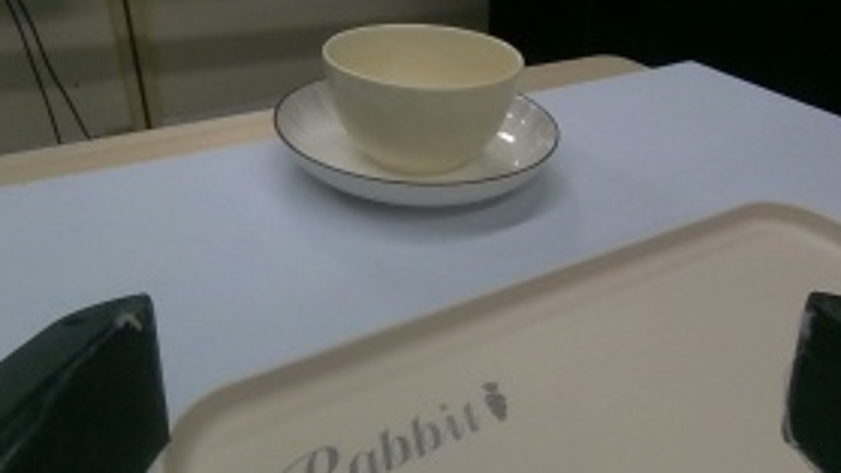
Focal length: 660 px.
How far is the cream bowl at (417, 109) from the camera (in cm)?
37.7
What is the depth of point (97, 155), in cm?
47.4
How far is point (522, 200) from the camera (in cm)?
40.3
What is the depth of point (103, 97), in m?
1.432
